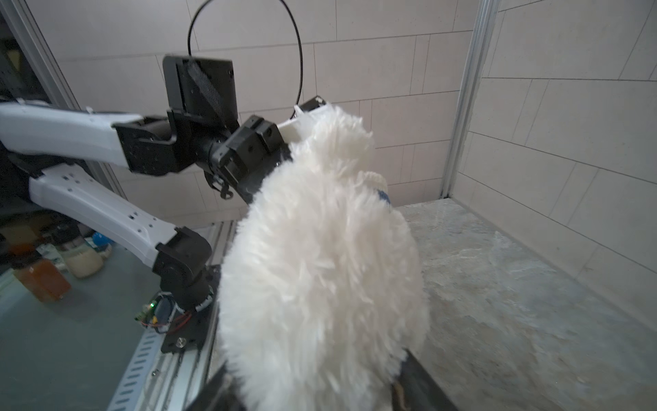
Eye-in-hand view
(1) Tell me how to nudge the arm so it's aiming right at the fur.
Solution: right 0.3 cm; up 4.0 cm
